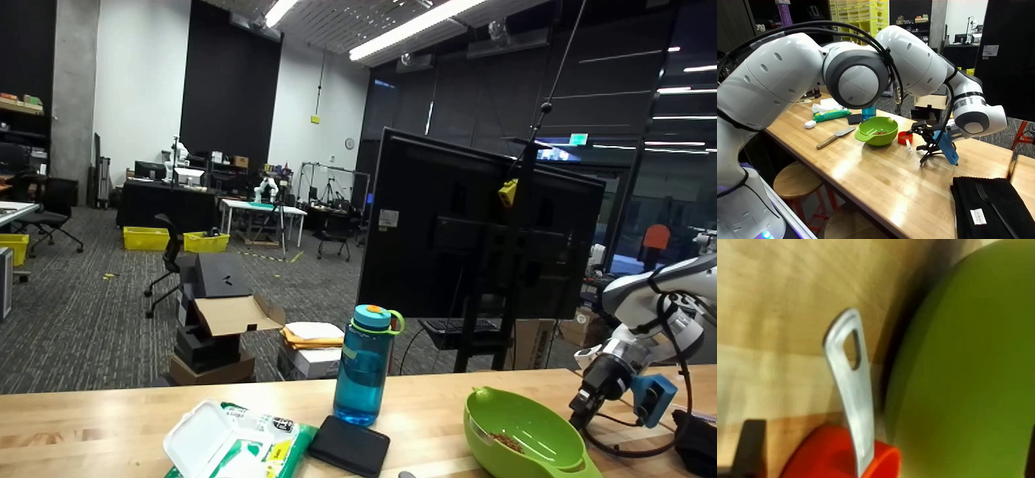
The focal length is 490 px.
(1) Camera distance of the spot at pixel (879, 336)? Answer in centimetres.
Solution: Approx. 25.7 cm.
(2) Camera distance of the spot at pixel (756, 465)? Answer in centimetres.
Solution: Approx. 12.3 cm.
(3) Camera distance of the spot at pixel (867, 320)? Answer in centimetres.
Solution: Approx. 23.5 cm.
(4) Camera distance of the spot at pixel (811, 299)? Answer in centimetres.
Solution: Approx. 17.8 cm.
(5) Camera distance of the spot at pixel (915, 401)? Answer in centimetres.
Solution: Approx. 25.5 cm.
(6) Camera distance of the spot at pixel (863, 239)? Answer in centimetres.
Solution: Approx. 20.2 cm.
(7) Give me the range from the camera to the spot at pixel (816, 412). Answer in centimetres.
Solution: Approx. 21.7 cm.
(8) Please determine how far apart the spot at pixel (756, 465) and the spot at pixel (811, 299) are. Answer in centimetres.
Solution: Approx. 7.4 cm.
